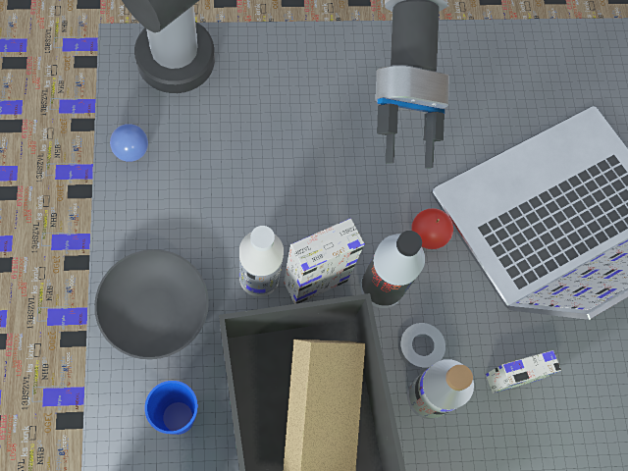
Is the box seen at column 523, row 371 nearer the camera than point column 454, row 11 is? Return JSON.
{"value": true}
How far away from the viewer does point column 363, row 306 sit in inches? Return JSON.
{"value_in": 41.1}
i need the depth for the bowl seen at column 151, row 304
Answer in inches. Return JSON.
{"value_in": 43.7}
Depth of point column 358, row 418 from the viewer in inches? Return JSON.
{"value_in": 40.7}
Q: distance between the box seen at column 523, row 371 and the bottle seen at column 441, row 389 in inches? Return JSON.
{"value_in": 5.8}
